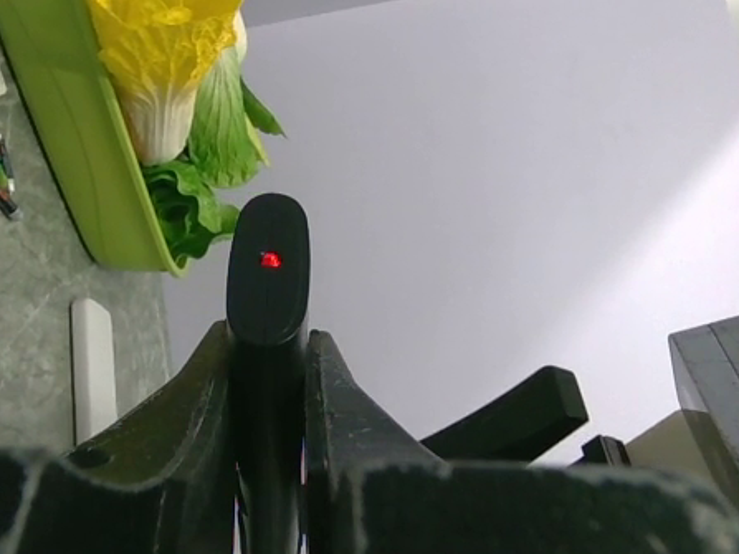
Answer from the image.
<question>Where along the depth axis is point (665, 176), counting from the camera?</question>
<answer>The depth is 933 mm.</answer>
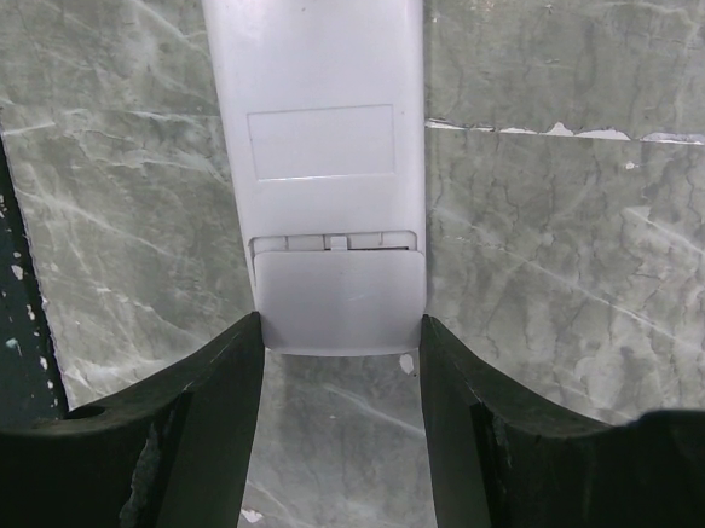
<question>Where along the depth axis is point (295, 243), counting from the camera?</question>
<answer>The depth is 137 mm.</answer>
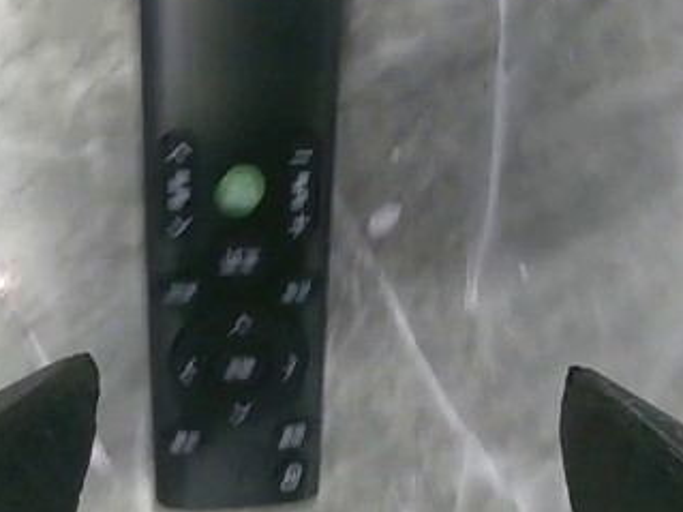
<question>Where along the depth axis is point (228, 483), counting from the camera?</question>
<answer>The depth is 193 mm.</answer>
